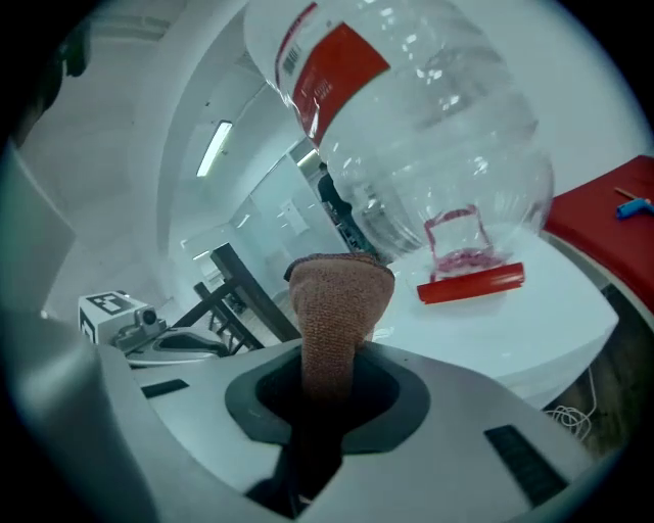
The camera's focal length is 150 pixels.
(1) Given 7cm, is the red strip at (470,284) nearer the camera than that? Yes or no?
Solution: No
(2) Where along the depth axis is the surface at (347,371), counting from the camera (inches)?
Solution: Roughly 2.8in from the viewpoint.
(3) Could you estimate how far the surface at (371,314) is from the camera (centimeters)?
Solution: I'd estimate 8.3cm.
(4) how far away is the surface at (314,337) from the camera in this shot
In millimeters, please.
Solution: Roughly 72mm.
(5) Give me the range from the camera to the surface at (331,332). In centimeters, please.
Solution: That's 7.1cm.
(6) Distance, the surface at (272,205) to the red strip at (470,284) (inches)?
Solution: About 132.8in.
